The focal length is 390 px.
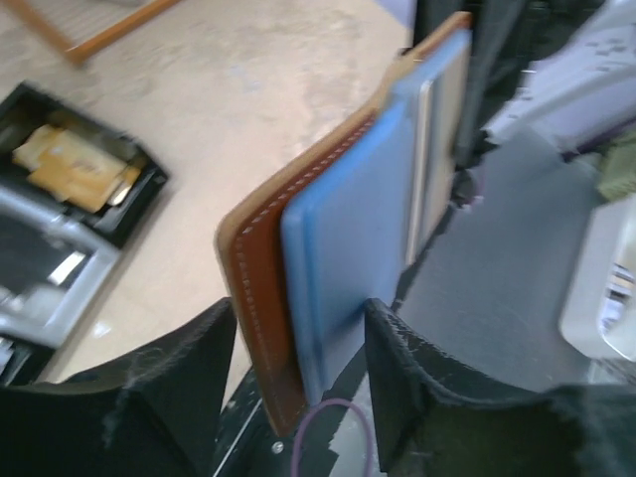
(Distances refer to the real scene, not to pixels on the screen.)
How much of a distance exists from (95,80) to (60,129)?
3.90 inches

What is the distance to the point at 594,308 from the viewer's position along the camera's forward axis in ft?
2.16

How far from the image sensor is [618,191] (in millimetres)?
800

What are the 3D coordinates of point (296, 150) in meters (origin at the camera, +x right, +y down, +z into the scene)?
(-0.042, -0.147, 0.622)

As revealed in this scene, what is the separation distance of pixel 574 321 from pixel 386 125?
2.384ft

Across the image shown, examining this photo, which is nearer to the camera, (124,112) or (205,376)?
(205,376)

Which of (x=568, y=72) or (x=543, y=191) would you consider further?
(x=543, y=191)

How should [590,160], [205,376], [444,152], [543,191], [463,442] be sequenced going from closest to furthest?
1. [463,442]
2. [205,376]
3. [444,152]
4. [543,191]
5. [590,160]

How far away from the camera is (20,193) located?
41.0 centimetres

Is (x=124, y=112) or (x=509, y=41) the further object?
(x=124, y=112)

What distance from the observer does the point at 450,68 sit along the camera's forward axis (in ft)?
0.48

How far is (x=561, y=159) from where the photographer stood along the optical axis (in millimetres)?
834

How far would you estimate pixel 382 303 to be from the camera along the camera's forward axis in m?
0.14

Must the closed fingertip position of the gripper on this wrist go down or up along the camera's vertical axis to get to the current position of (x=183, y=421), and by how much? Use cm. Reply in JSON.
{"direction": "down", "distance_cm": 1.7}

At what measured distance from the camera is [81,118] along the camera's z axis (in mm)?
448

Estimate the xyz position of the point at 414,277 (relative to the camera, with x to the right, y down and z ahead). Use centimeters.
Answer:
(14.9, 5.8, 62.7)

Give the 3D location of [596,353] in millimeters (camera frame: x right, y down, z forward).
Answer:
(482, 196, 672)

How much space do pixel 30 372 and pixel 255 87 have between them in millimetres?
489

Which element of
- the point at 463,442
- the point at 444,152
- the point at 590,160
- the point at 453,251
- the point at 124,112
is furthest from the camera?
the point at 590,160

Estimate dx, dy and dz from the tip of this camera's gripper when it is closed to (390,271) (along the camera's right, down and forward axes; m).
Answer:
(0.036, -0.012, 0.012)

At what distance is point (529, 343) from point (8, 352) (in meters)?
0.75

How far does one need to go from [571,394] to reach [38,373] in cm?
51.0

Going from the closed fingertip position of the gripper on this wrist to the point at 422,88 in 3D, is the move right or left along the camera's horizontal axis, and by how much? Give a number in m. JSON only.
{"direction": "right", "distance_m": 0.041}

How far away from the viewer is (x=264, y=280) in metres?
0.10

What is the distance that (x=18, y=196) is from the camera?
406 millimetres

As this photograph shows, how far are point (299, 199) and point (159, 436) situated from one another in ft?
0.19

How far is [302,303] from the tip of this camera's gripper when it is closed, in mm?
41
